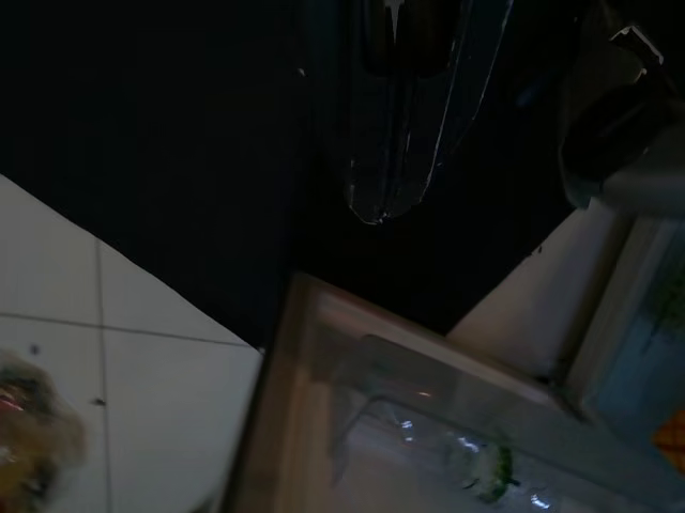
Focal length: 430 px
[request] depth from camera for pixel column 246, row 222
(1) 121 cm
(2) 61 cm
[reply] (2)
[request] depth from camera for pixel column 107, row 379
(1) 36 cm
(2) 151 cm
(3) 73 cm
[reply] (3)
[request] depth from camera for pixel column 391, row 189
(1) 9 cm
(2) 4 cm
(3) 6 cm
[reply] (1)
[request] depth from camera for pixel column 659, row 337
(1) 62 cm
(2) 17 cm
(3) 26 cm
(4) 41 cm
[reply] (1)
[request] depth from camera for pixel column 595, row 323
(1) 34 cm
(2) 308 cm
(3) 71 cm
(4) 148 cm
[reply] (3)
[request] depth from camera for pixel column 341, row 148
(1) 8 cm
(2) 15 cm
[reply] (1)
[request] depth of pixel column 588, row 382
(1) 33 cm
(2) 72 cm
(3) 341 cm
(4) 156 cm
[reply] (2)
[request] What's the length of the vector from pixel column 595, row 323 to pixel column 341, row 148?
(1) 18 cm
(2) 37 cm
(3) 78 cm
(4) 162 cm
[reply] (3)
